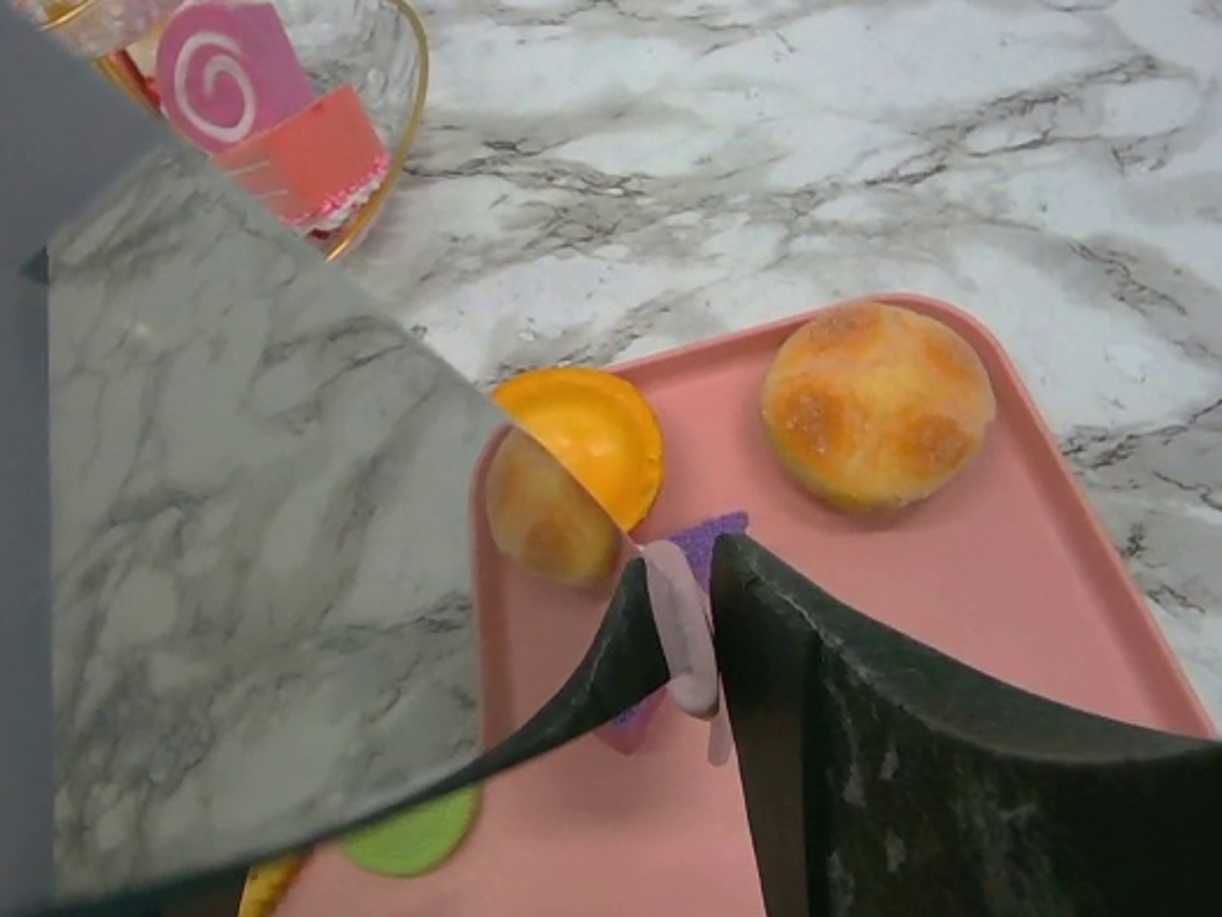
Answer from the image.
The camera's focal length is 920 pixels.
The bun near 876,399 is approximately 6.6 cm in width.
The bun near 876,399 lies at a distance from the pink tray near 601,873 of about 15.4 cm.
The estimated depth of the pink tray from the camera is 25.0 cm.
